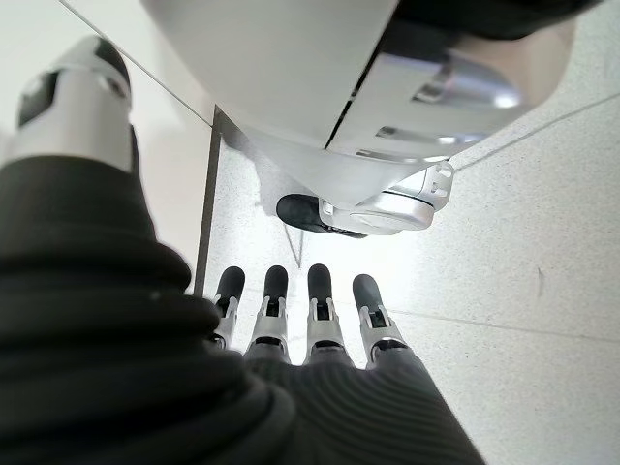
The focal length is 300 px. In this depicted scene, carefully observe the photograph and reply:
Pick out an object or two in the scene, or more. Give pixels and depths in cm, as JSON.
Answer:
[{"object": "floor", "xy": [523, 223], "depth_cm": 54.7}]

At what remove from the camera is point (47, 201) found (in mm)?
53

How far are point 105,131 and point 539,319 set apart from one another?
697 millimetres

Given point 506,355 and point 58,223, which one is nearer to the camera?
point 58,223

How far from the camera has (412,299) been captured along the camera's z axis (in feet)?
1.82

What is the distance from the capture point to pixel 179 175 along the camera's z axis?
1.436 feet

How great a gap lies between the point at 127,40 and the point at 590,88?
738 mm

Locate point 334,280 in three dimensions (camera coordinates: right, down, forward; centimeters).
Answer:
(8.4, 12.0, 56.4)

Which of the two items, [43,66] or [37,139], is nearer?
[37,139]

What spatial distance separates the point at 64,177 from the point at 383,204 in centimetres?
23.5

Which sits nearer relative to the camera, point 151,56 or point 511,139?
point 151,56

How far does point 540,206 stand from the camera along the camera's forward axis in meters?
0.55

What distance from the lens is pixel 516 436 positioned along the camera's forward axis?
21.14 inches

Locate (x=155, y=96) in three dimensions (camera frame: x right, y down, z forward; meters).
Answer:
(-0.157, -0.140, 0.362)

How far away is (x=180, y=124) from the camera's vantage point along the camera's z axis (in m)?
0.42

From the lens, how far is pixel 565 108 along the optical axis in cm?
55.2

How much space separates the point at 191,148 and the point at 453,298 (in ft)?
1.69

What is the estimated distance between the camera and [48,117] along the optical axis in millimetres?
63
